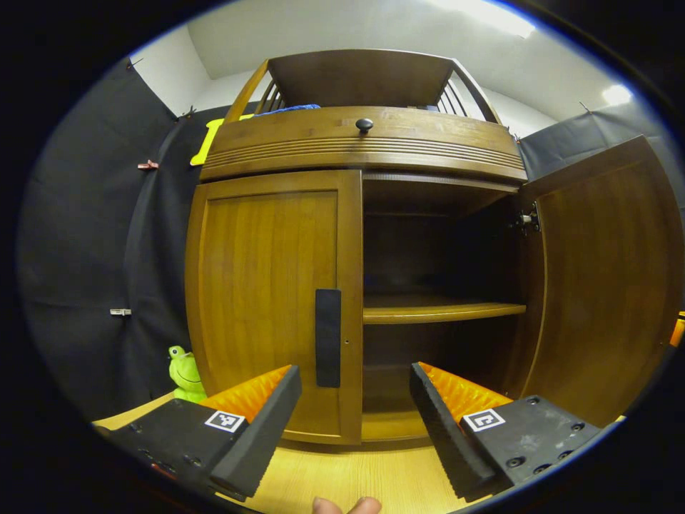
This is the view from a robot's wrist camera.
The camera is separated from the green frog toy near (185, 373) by 382mm.
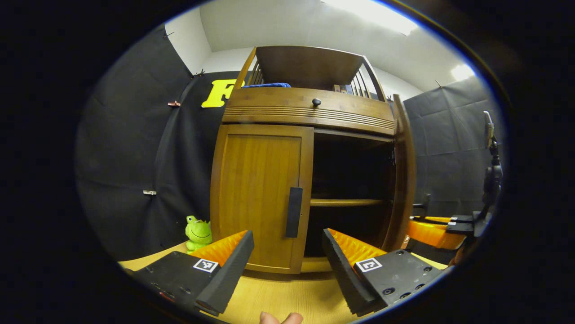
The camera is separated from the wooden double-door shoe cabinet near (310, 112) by 397mm.
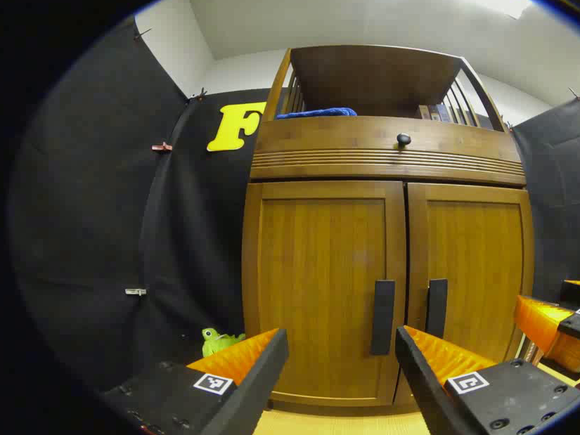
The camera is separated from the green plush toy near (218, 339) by 498mm.
